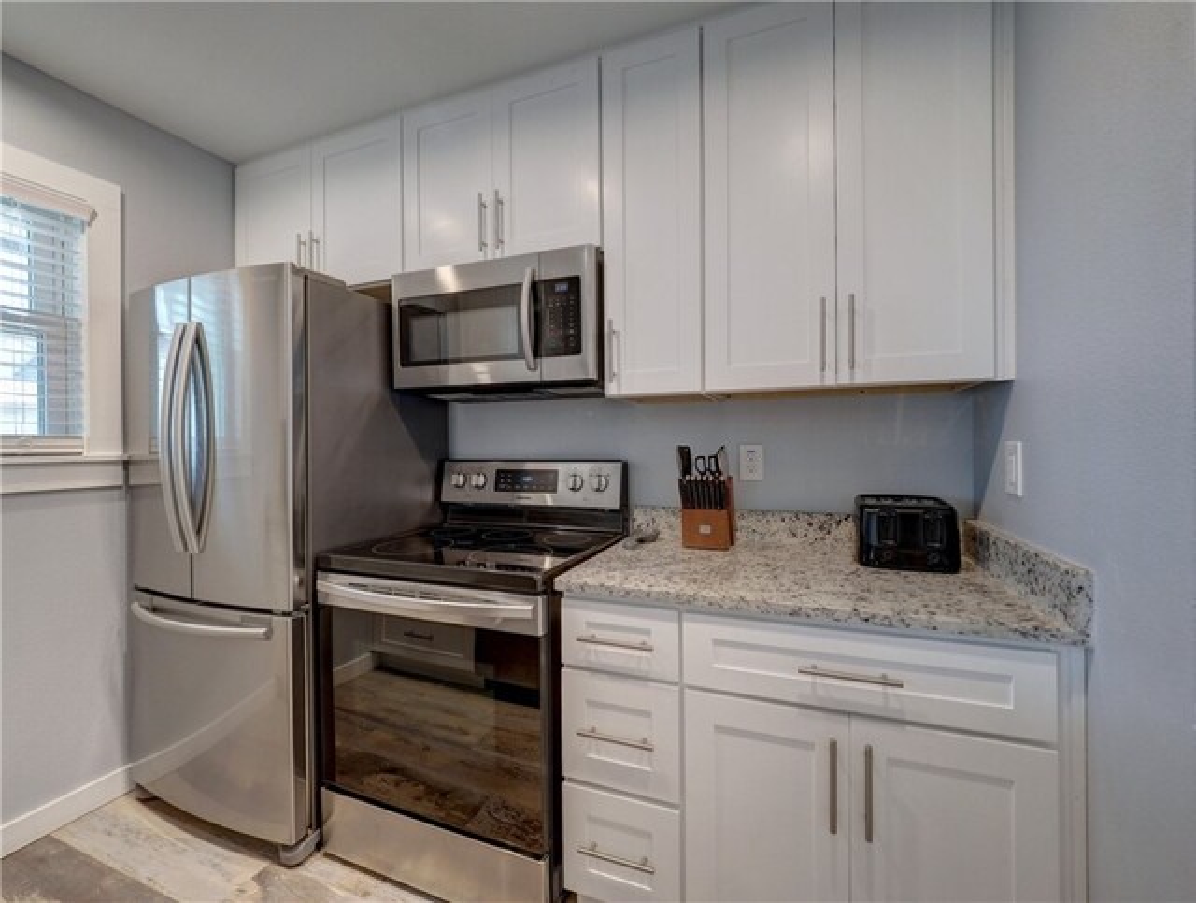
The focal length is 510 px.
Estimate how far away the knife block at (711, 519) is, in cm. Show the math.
Edges: (707, 478), (707, 550)
Actual size ≈ 22.9 cm
Apparent size = 550 - 478 = 72 px
Distance from the camera = focal length * actual size / apparent size = 510 * 22.9 / 72 = 162.2 cm
